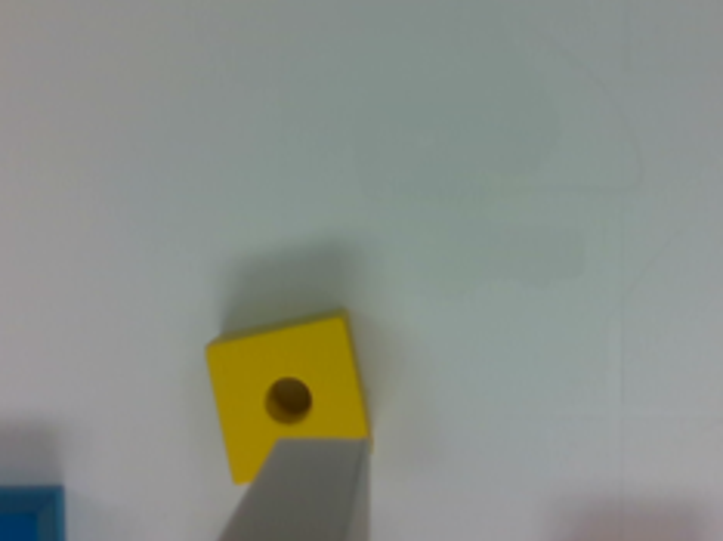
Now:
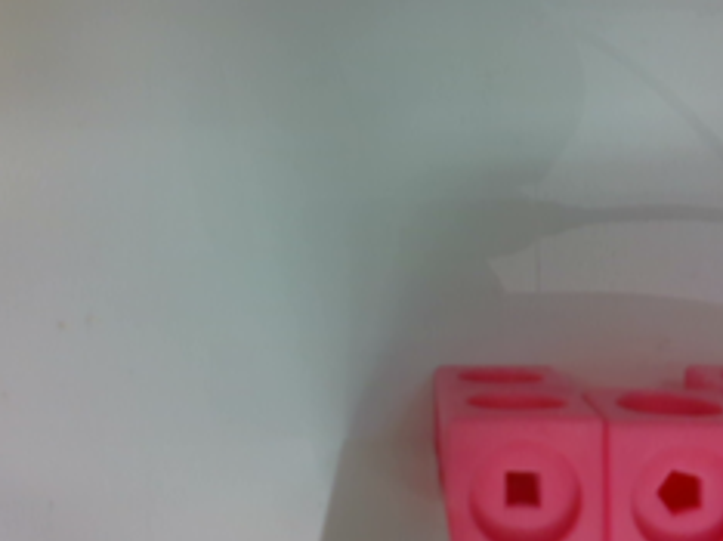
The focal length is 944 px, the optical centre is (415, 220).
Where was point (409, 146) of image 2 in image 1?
[553, 494]
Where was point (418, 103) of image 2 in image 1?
[558, 475]
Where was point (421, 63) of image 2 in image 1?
[559, 458]
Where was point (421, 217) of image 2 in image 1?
[558, 524]
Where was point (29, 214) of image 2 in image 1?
[399, 521]
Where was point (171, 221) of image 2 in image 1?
[454, 524]
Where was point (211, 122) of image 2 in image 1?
[471, 483]
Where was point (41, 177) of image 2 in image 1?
[404, 506]
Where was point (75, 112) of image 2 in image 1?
[417, 480]
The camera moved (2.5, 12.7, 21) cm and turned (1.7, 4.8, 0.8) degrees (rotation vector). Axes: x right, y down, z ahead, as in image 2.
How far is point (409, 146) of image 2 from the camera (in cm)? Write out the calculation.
In image 1: (553, 494)
Lens distortion: small
Without the rotation = (553, 494) rotated by (-1.7, -4.8, -0.8) degrees = (478, 521)
Disparity in y = 521 - 146 = 375 px
Pixels from centre = 521 - 220 = 301 px
Depth = (focal length × move down - pixels from centre × move ahead) / disparity = (944 × 12.7 - 301 × 21) / 375 = (11988.8 - 6321) / 375 = 5667.8 / 375 = 15.1 cm
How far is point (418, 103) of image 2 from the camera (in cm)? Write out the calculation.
In image 1: (558, 475)
Lens distortion: small
Without the rotation = (558, 475) rotated by (-1.7, -4.8, -0.8) degrees = (483, 501)
Disparity in y = 501 - 103 = 398 px
Pixels from centre = 501 - 220 = 281 px
Depth = (focal length × move down - pixels from centre × move ahead) / disparity = (944 × 12.7 - 281 × 21) / 398 = (11988.8 - 5901) / 398 = 6087.8 / 398 = 15.3 cm
